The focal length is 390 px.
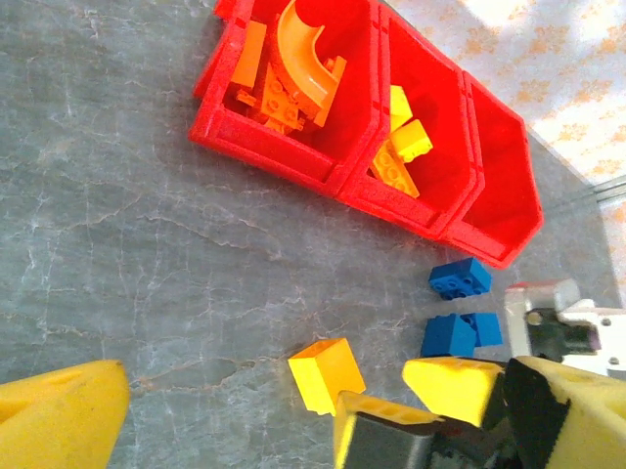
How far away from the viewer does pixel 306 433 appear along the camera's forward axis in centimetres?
26.3

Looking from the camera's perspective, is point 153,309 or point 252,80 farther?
point 252,80

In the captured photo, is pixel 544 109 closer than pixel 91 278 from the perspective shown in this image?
No

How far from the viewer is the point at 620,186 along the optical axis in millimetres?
798

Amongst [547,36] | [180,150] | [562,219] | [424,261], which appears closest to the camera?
[180,150]

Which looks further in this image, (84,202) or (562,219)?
(562,219)

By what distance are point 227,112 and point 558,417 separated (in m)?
0.23

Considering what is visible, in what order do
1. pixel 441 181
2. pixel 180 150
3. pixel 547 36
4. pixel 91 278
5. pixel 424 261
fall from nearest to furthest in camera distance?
pixel 91 278 → pixel 180 150 → pixel 441 181 → pixel 424 261 → pixel 547 36

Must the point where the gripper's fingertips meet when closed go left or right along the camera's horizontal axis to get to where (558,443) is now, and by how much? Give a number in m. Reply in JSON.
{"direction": "right", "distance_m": 0.047}

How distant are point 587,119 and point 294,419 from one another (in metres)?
0.74

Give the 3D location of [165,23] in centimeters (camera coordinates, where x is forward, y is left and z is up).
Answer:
(29.5, 11.0, 16.4)

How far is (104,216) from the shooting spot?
0.23 meters

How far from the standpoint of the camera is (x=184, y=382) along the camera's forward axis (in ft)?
0.75

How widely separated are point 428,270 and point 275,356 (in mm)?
201

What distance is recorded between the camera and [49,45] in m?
0.24

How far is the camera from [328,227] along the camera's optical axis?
0.33 m

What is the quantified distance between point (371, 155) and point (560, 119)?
0.59m

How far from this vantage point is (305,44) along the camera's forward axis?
293 millimetres

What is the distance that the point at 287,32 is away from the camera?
0.944 ft

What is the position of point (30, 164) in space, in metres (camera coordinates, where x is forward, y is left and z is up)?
(0.214, 0.156, 0.040)

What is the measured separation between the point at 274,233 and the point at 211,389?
11.9cm

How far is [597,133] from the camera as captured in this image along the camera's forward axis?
0.70 metres

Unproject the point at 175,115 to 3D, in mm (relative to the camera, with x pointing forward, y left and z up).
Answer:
(277, 96, 87)

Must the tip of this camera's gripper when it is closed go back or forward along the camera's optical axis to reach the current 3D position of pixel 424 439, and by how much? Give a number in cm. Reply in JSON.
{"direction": "forward", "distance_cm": 6.2}

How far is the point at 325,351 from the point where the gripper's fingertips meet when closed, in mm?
167

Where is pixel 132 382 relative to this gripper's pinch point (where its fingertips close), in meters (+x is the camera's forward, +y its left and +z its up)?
(0.119, 0.099, -0.047)

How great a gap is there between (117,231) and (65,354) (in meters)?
0.07
